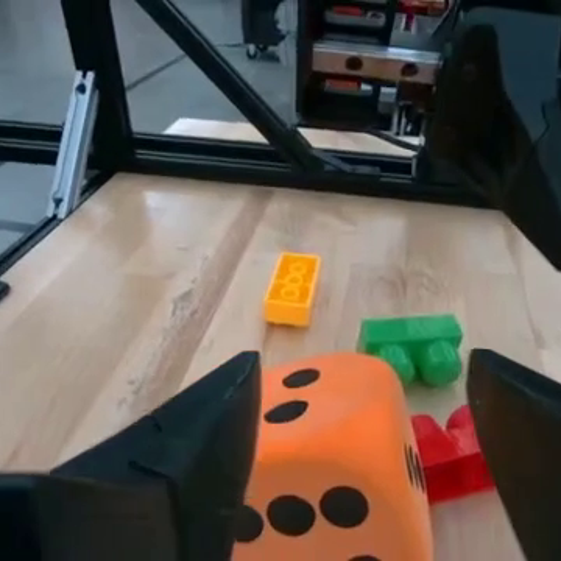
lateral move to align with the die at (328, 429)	left 0.6 cm
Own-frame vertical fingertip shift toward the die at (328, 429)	down
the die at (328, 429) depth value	17.4 cm
